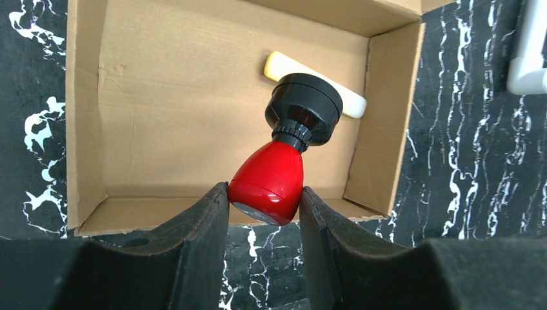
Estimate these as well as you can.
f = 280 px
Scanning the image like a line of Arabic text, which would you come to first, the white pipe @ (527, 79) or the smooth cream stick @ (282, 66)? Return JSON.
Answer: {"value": "the white pipe"}
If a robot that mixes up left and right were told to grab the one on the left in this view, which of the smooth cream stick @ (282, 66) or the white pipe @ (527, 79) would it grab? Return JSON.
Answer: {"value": "the white pipe"}
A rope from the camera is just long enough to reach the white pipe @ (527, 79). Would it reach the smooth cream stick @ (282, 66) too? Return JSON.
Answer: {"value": "yes"}
